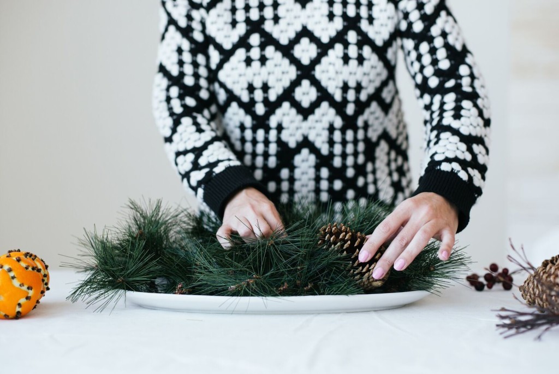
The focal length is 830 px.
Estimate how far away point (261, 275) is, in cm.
113.0
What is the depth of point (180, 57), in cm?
164.8
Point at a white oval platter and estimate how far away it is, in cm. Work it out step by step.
Location: (273, 302)
Opposite edges: (127, 302), (427, 295)
Size in pixels = √((427 − 127)² + (302 − 295)²) = 300 px
Real size ≈ 40.4 cm
Depth = focal length × real size ÷ size in pixels = 830 × 40.4 ÷ 300 = 111.8 cm
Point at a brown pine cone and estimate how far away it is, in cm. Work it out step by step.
Location: (351, 252)
Opposite edges: (327, 225), (380, 285)
Size in pixels = √((380 − 327)² + (285 − 225)²) = 80 px
Real size ≈ 11.4 cm
Depth = focal length × real size ÷ size in pixels = 830 × 11.4 ÷ 80 = 118.3 cm
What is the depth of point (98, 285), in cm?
119.6
